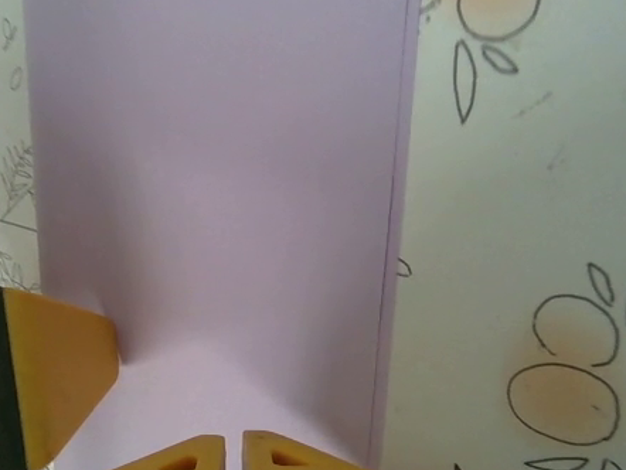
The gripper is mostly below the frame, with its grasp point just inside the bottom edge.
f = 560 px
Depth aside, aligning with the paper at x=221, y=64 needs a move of 0 centimetres left and 6 centimetres up.
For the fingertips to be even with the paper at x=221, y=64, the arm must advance 4 centimetres.
